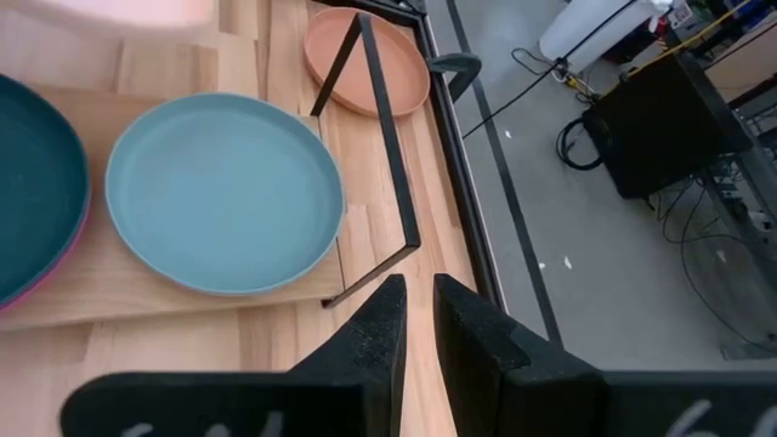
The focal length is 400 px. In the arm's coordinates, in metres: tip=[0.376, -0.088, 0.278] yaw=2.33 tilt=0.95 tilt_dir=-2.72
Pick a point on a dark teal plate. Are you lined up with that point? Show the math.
Dark teal plate: pixel (44, 169)
Where the gripper would land if lowered straight down: (259, 391)
Error right in the image ≈ -0.179 m
Error up in the image ≈ 0.127 m
Image right, in the arm's axes = (cos(yaw), sin(yaw)) = (cos(2.33), sin(2.33)) = (-0.688, 0.725)
Image up, in the arm's axes = (-sin(yaw), cos(yaw)) = (-0.725, -0.688)
Move = error right × image right + error up × image up = -0.179 × (-0.688, 0.725) + 0.127 × (-0.725, -0.688) = (0.031, -0.217) m
Target = tip + move = (0.376, -0.088) + (0.031, -0.217) = (0.407, -0.305) m
Distance to move = √(0.031² + (-0.217)²) = 0.219 m
Lined up (within 0.02 m)? 0.219 ≥ 0.02, so no
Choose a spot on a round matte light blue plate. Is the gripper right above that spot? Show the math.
Round matte light blue plate: pixel (225, 196)
Where the gripper would land if lowered straight down: (259, 391)
Error right in the image ≈ -0.061 m
Error up in the image ≈ 0.145 m
Image right, in the arm's axes = (cos(yaw), sin(yaw)) = (cos(2.33), sin(2.33)) = (-0.688, 0.725)
Image up, in the arm's axes = (-sin(yaw), cos(yaw)) = (-0.725, -0.688)
Move = error right × image right + error up × image up = -0.061 × (-0.688, 0.725) + 0.145 × (-0.725, -0.688) = (-0.063, -0.144) m
Target = tip + move = (0.376, -0.088) + (-0.063, -0.144) = (0.313, -0.232) m
Distance to move = √((-0.063)² + (-0.144)²) = 0.157 m
Lined up (within 0.02 m)? 0.157 ≥ 0.02, so no
